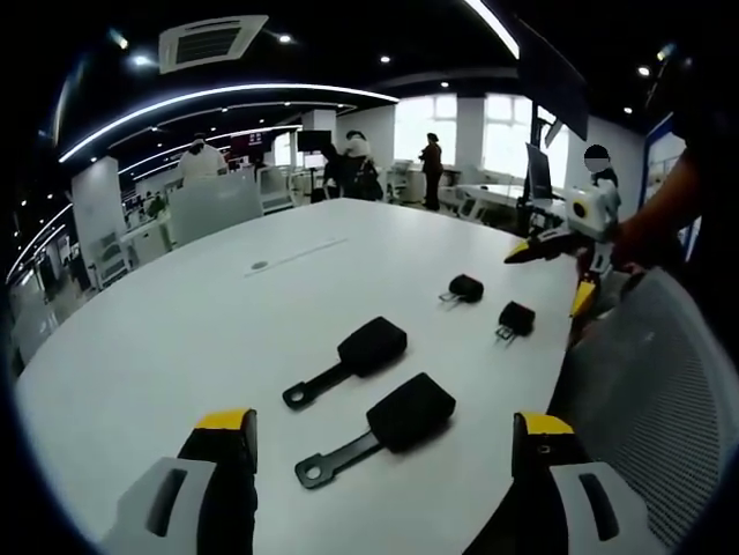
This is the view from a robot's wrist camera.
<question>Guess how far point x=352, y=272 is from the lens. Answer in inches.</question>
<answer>19.2 inches</answer>
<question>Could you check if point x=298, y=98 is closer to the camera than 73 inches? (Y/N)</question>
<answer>N</answer>
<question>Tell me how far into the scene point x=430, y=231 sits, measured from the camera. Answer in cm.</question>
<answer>70.6 centimetres</answer>
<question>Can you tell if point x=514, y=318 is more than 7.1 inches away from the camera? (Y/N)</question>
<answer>Y</answer>
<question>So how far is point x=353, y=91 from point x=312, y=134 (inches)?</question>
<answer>89.8 inches</answer>
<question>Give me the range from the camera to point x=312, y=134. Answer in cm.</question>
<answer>316.0 centimetres</answer>
